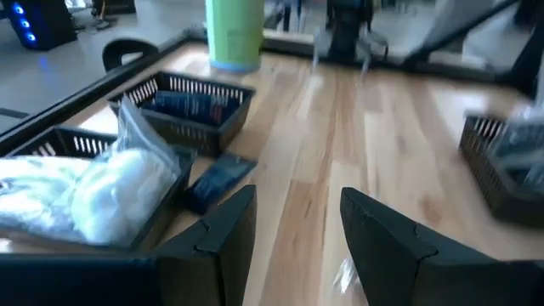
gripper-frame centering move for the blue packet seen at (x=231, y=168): Left: 58 mm, down: 63 mm.
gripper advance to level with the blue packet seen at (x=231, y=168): 187 mm.
